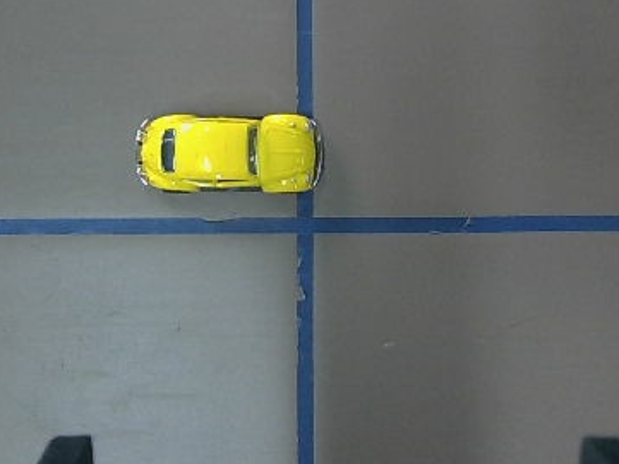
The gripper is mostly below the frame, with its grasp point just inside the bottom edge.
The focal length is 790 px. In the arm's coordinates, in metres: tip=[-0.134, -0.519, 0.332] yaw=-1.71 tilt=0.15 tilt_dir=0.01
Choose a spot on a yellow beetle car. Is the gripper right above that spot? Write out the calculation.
Yellow beetle car: pixel (186, 151)
Spot straight below the gripper: (302, 287)
Error right in the picture ≈ -0.068 m
Error up in the picture ≈ 0.083 m
Picture right, in the arm's axes = (cos(yaw), sin(yaw)) = (cos(-1.71), sin(-1.71)) = (-0.139, -0.990)
Picture up, in the arm's axes = (-sin(yaw), cos(yaw)) = (0.990, -0.139)
Move = error right * picture right + error up * picture up = -0.068 * (-0.139, -0.990) + 0.083 * (0.990, -0.139) = (0.092, 0.056) m
Target = tip + move = (-0.134, -0.519) + (0.092, 0.056) = (-0.042, -0.463) m
Length of the move = sqrt(0.092^2 + 0.056^2) = 0.108 m
Lined up (within 0.02 m)? 0.108 >= 0.02, so no
